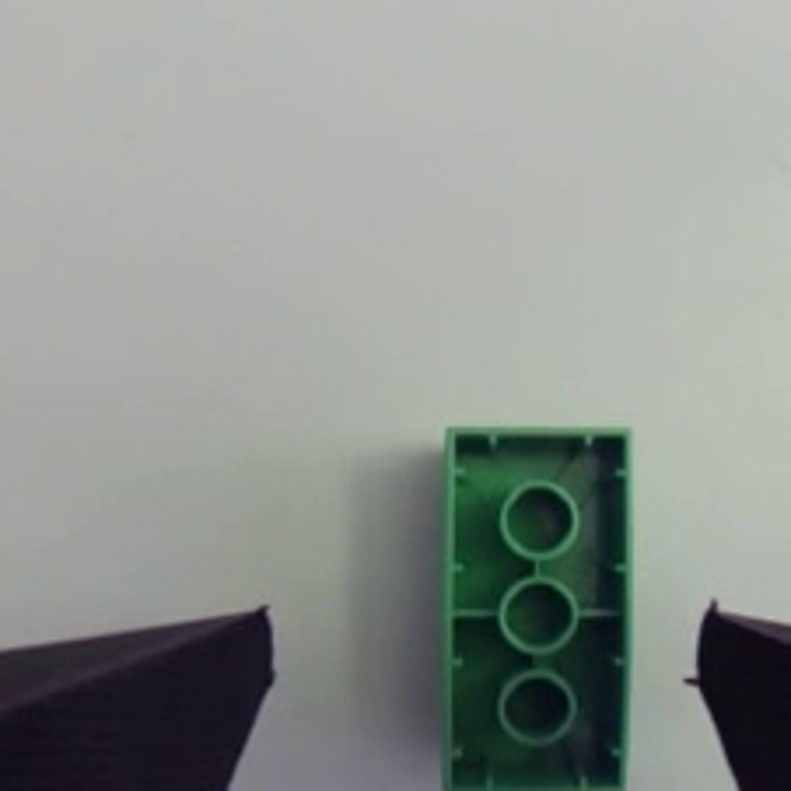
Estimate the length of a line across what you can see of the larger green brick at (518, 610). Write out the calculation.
Real size ≈ 3.0 cm
Edge pixels: (446, 610), (628, 610)
Size in pixels = 628 - 446 = 182 px
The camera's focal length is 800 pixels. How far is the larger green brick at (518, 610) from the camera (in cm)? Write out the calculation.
Distance from the camera = focal length × real size / size in pixels = 800 × 3.0 / 182 = 13.2 cm
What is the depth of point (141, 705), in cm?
7.9
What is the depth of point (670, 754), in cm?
14.6
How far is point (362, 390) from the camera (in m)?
0.157
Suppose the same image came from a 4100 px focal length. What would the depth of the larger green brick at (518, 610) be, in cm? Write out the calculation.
Distance from the camera = focal length × real size / size in pixels = 4100 × 3.0 / 182 = 67.6 cm
